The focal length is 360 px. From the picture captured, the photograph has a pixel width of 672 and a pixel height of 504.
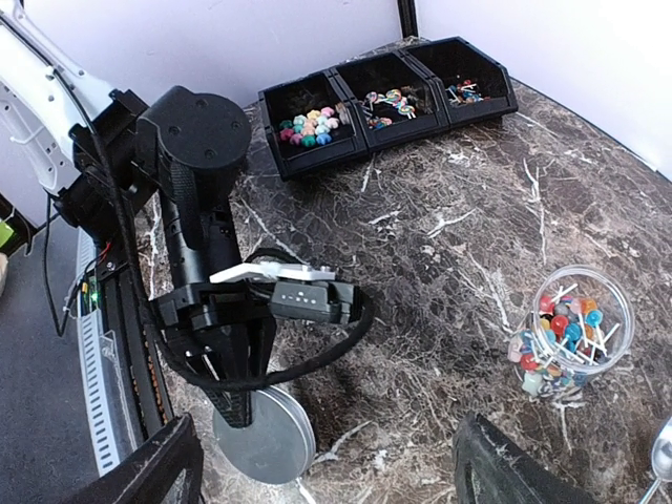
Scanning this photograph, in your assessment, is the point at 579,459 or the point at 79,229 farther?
the point at 79,229

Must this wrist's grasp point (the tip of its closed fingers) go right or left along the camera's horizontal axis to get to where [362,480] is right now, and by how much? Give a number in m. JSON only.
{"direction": "right", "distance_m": 0.031}

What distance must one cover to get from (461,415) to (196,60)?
0.730m

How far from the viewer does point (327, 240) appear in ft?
1.396

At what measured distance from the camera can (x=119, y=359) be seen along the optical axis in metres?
0.390

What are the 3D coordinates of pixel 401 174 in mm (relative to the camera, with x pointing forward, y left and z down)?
(462, -100, -103)

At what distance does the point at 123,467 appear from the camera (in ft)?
0.202

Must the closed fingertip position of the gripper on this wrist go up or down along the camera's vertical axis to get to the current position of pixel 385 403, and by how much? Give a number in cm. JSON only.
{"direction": "down", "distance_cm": 8.4}

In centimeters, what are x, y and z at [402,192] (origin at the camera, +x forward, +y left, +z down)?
(44.2, -9.6, -7.5)

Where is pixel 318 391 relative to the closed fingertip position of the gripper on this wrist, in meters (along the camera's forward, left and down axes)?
(0.229, 0.007, 0.079)

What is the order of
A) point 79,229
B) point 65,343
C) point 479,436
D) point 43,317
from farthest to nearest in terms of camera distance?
point 79,229, point 43,317, point 65,343, point 479,436

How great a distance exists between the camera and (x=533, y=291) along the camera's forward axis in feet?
1.071

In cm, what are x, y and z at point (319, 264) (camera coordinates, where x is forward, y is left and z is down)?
(40.9, 0.7, 1.3)

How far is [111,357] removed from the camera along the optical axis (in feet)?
1.277

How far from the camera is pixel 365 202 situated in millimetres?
448

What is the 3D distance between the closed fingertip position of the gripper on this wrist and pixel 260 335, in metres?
0.162

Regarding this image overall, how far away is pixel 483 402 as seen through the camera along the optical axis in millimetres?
280

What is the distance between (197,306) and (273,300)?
48 mm

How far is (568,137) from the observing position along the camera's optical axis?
437mm

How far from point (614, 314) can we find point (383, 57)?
496 millimetres

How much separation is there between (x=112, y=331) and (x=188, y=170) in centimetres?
34.3

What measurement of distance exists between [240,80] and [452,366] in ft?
2.222

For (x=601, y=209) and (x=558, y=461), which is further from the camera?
(x=601, y=209)

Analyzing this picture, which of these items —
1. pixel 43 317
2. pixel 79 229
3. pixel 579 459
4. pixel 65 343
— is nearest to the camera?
pixel 579 459

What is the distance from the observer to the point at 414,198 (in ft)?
1.417

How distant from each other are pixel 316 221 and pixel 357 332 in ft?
0.828

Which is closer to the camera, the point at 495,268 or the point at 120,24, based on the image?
the point at 495,268
